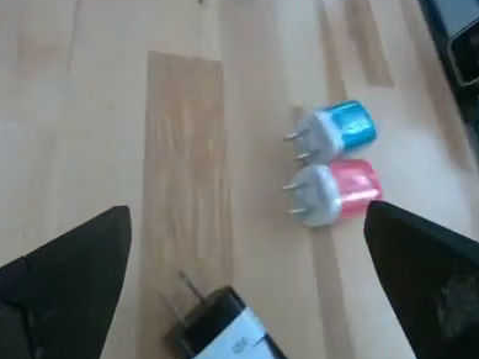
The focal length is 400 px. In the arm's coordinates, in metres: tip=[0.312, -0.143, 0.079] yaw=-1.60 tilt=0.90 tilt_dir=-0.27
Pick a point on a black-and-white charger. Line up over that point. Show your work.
Black-and-white charger: at (227, 334)
Going straight down, the gripper lands at: (184, 281)
Offset right in the image ≈ 0.011 m
Offset up in the image ≈ -0.025 m
Image right, in the arm's axes = (cos(yaw), sin(yaw)) = (cos(-1.60), sin(-1.60)) = (-0.029, -1.000)
Image up, in the arm's axes = (-sin(yaw), cos(yaw)) = (1.000, -0.029)
Move = offset right · image right + offset up · image up = 0.011 · (-0.029, -1.000) + (-0.025) · (1.000, -0.029) = (-0.025, -0.010) m
New position = tip + move = (0.312, -0.143) + (-0.025, -0.010) = (0.287, -0.153) m
Length of the move = √((-0.025)² + (-0.010)²) = 0.027 m
Lined up before moving (within 0.02 m)? 0.027 ≥ 0.02, so no
